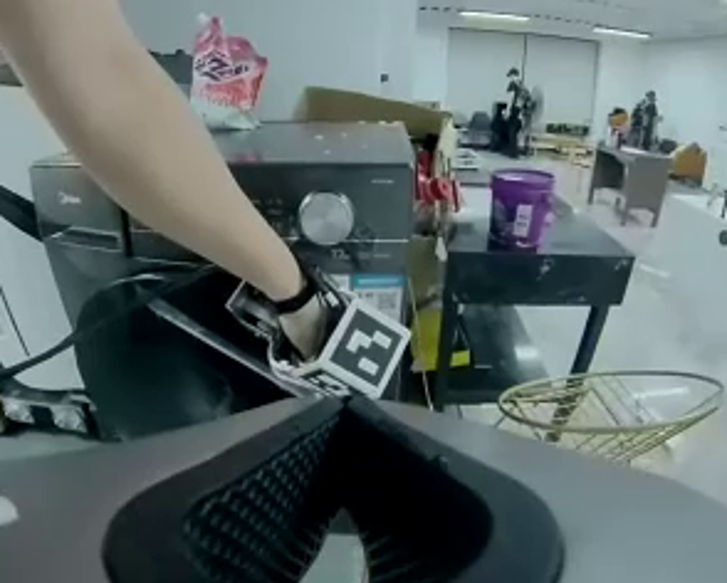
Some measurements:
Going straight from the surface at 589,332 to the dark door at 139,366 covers 1122 mm.
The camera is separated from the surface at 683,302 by 2210 mm.
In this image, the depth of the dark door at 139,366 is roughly 626 mm.
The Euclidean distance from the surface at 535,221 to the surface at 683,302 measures 2269 mm.
